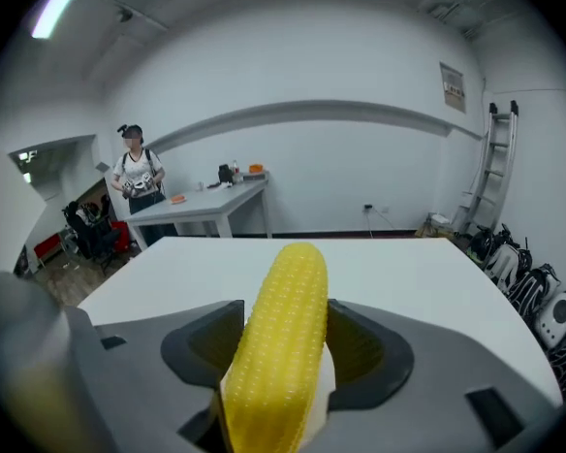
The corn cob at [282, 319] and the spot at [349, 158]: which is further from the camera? Farther: the spot at [349, 158]
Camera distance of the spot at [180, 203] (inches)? The camera is 37.8 inches from the spot at [180, 203].
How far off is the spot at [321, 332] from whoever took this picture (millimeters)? It's 79 millimeters away.
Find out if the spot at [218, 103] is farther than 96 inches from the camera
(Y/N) N
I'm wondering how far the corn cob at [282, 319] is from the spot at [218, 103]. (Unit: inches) roughly 72.0 inches
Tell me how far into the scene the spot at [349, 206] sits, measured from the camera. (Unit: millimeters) 1605 millimeters from the camera.
